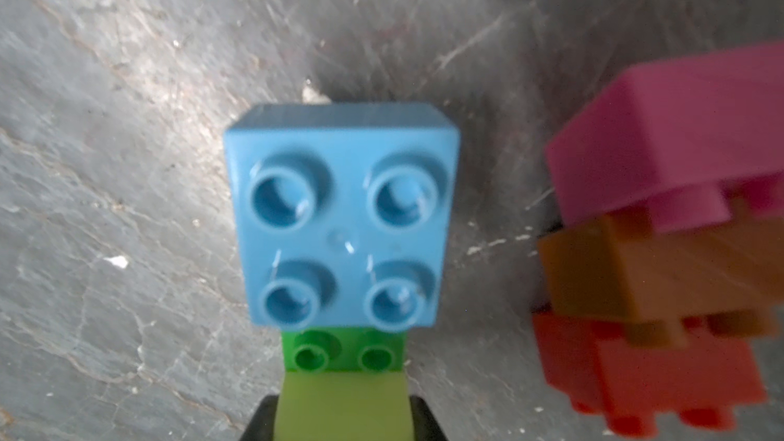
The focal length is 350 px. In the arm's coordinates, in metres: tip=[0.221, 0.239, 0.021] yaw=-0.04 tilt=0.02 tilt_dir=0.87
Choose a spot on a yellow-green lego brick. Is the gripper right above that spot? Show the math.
Yellow-green lego brick: at (345, 416)
Going straight down, the gripper lands at: (351, 412)
Gap right in the image ≈ -0.002 m
Gap up in the image ≈ 0.014 m
Image right, in the arm's axes = (cos(yaw), sin(yaw)) = (cos(-0.04), sin(-0.04)) = (0.999, -0.040)
Image up, in the arm's axes = (-sin(yaw), cos(yaw)) = (0.040, 0.999)
Move = gap right × image right + gap up × image up = -0.002 × (0.999, -0.040) + 0.014 × (0.040, 0.999) = (-0.001, 0.014) m
Goal = tip + move = (0.221, 0.239) + (-0.001, 0.014) = (0.220, 0.253) m
Length of the move = √((-0.001)² + 0.014²) = 0.014 m
Lined up (within 0.02 m)? 0.014 < 0.02, so yes
